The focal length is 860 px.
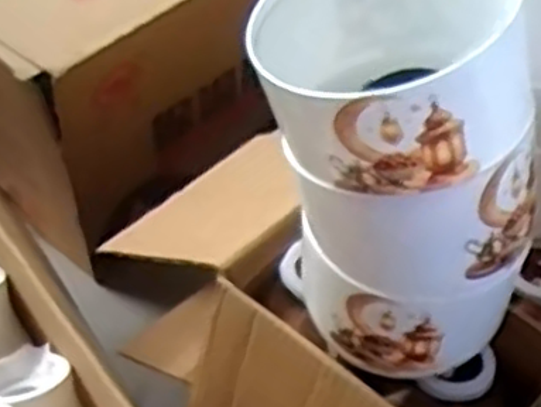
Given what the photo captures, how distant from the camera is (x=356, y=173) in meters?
0.441

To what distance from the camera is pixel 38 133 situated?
1045 mm

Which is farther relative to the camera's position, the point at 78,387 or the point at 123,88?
the point at 123,88

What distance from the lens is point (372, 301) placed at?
0.518 meters

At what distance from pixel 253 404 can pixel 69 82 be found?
16.97 inches

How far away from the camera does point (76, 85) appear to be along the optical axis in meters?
0.927

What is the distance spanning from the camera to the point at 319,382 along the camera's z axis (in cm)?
60.0

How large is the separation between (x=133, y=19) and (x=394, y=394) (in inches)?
24.45

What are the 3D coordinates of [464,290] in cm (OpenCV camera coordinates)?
(11.1, 5.0, 49.7)

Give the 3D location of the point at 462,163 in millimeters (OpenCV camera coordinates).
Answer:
(96, -20, 430)

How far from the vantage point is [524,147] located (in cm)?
45.9

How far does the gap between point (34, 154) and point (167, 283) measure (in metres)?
0.260

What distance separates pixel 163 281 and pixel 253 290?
0.538m

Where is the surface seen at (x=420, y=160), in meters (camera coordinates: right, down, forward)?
(0.074, -0.021, 0.425)

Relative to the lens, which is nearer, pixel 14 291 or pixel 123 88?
pixel 14 291

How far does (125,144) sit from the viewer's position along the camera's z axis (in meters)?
1.076

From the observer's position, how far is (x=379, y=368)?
557 mm

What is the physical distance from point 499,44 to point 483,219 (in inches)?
3.83

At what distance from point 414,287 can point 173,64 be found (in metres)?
0.647

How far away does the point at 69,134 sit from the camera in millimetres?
980
